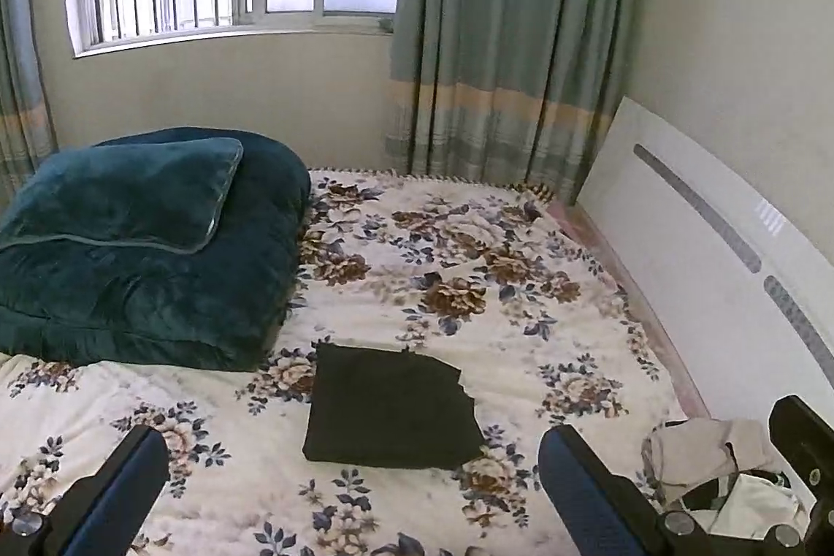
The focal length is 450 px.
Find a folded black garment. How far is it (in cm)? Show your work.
Pixel: (390, 410)
Edges: (311, 401), (475, 416)
Apparent span = √((475 − 311)² + (416 − 401)²) = 165 px
Physical span ≈ 32.1 cm
Depth = focal length × physical span / apparent span = 450 × 32.1 / 165 = 87.5 cm
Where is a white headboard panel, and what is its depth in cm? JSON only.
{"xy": [737, 268], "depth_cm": 84.3}
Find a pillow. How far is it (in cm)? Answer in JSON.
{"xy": [118, 192], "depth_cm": 101.7}
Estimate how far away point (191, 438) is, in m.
0.783
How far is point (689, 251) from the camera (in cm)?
103.0
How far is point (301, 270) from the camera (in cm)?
117.6
